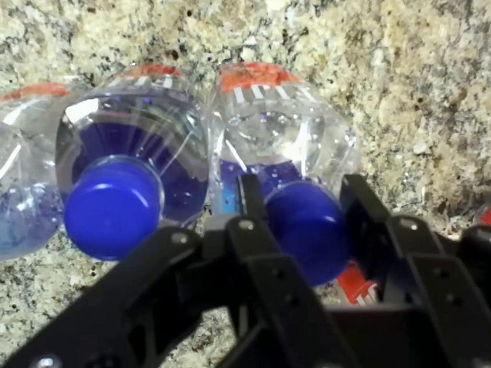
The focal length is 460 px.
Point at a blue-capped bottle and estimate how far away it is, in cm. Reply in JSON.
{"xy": [133, 148], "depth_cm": 16.4}
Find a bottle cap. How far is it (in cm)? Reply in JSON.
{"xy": [305, 213], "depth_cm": 14.6}
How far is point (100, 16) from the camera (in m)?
0.29
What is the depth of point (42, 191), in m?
0.19
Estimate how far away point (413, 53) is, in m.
0.31
